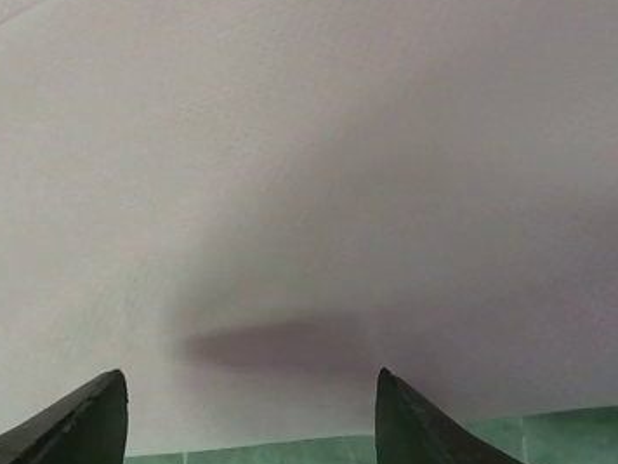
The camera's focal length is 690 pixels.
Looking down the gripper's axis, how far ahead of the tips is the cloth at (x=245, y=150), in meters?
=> 0.038
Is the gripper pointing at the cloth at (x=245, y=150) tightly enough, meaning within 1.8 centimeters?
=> no
